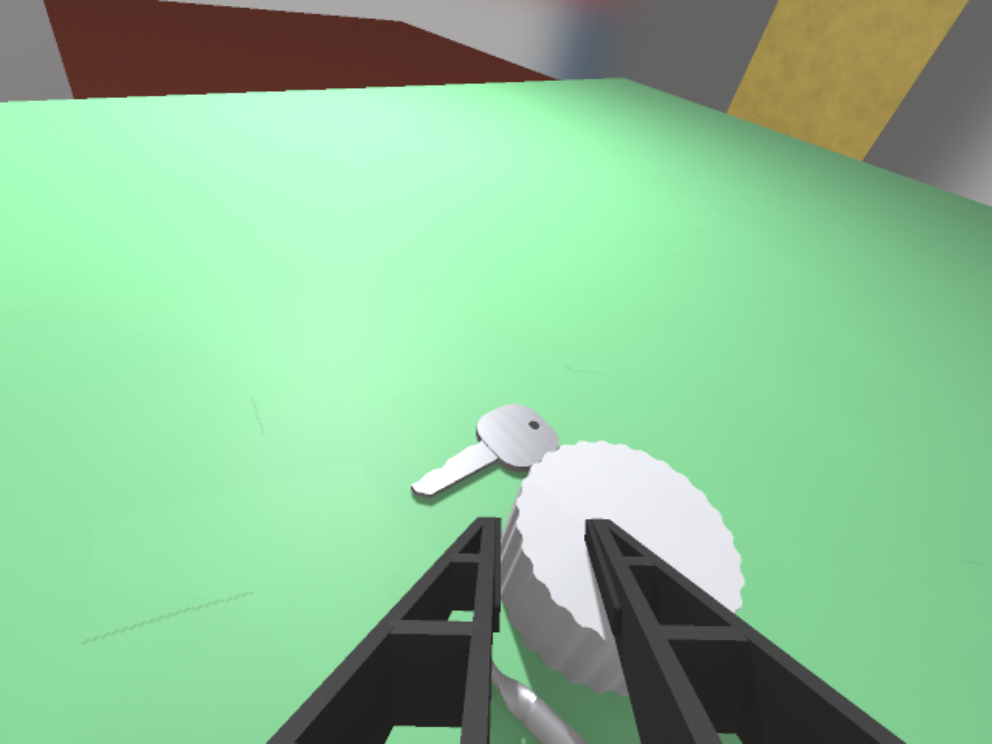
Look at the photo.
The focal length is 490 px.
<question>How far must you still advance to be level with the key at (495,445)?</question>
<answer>4.9 centimeters.</answer>
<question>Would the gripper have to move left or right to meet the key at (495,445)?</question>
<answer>Left.</answer>
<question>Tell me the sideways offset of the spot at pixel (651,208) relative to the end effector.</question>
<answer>10.6 centimeters to the right.</answer>
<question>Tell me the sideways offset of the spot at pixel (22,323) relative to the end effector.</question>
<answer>17.2 centimeters to the left.</answer>
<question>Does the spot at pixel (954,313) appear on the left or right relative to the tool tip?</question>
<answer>Right.</answer>
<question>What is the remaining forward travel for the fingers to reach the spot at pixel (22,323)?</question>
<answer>5.7 centimeters.</answer>
